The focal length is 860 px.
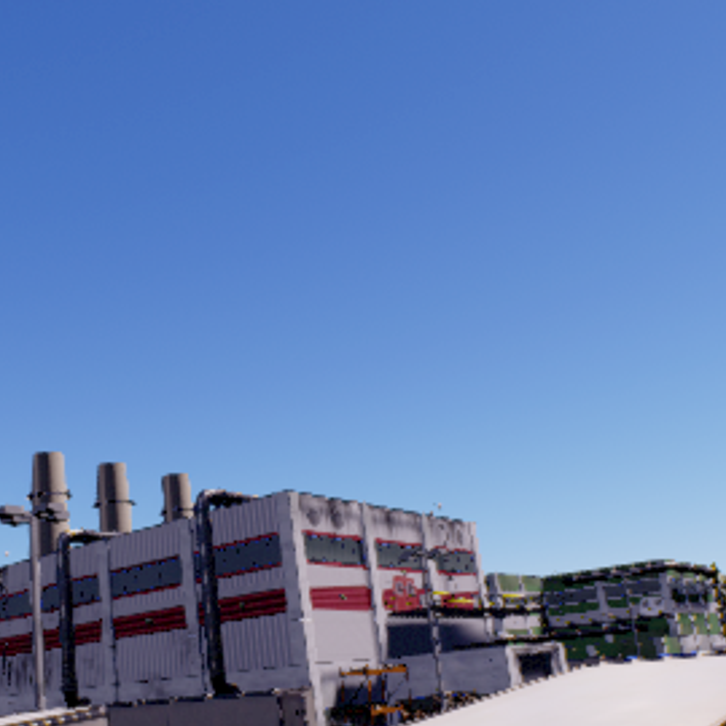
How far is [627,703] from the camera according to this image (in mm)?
7438

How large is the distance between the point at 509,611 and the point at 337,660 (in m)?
18.8

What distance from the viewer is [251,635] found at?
1930 inches

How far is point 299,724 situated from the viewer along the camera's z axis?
3780 centimetres

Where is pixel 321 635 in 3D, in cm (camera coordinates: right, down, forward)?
(-256, 1628, 4857)

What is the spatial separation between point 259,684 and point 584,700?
43814 mm

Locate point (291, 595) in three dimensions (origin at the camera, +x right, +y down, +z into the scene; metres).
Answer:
(-4.23, 13.76, 47.99)

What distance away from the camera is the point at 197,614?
168 ft

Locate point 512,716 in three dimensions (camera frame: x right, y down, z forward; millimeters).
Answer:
(1245, 3117, 7390)

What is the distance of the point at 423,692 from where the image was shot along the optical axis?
51.3 metres

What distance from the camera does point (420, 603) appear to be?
5954 cm

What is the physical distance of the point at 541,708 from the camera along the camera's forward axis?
25.3 feet

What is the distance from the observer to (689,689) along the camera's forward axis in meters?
7.88

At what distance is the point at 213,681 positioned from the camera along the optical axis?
4743 cm
